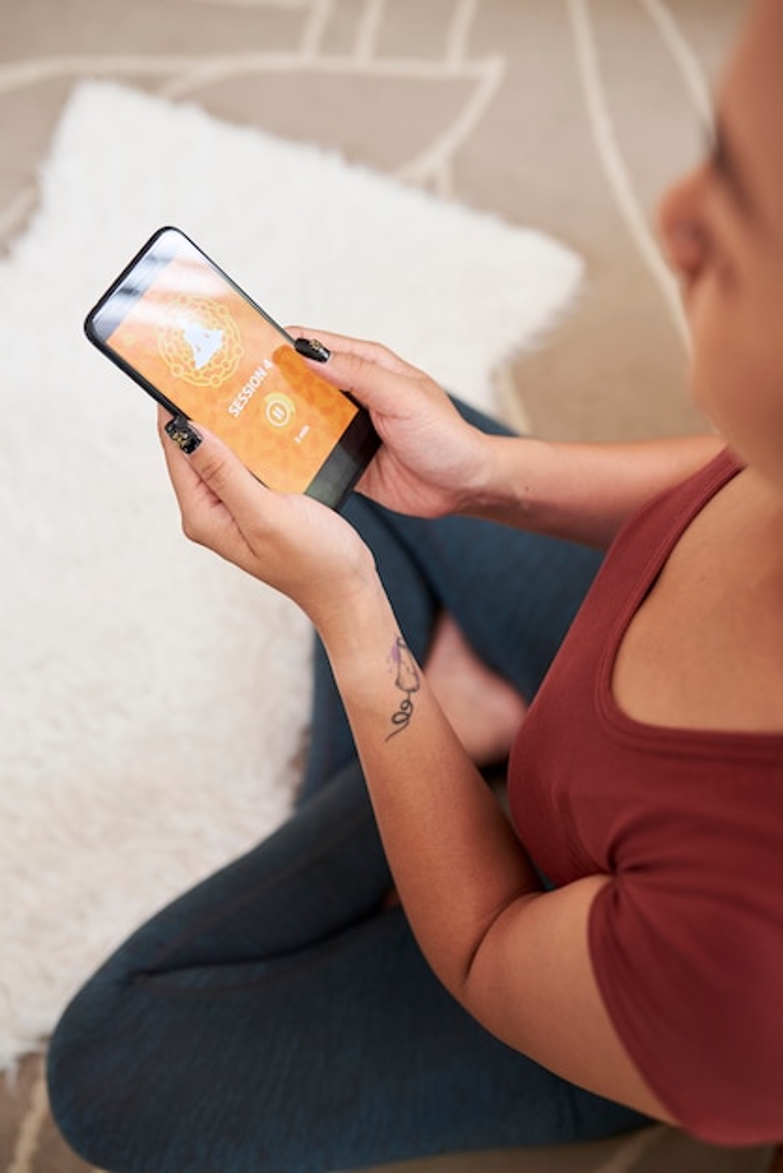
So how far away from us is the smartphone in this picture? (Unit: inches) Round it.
30 inches

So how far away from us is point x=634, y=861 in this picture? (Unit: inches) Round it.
26 inches

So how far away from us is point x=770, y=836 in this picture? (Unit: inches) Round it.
25 inches

